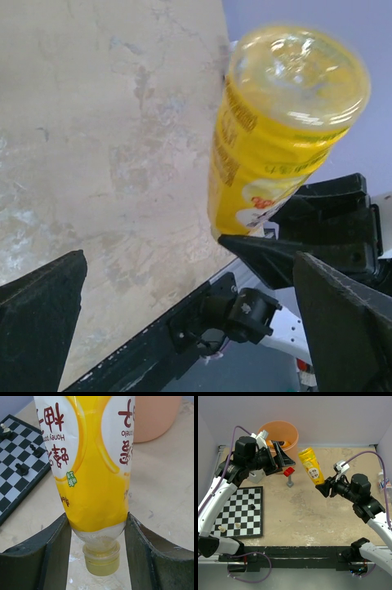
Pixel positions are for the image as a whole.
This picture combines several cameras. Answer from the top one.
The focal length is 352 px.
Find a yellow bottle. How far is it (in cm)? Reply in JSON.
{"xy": [281, 139], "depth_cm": 15.9}
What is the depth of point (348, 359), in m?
0.09
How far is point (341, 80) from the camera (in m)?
0.16
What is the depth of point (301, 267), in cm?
13.5
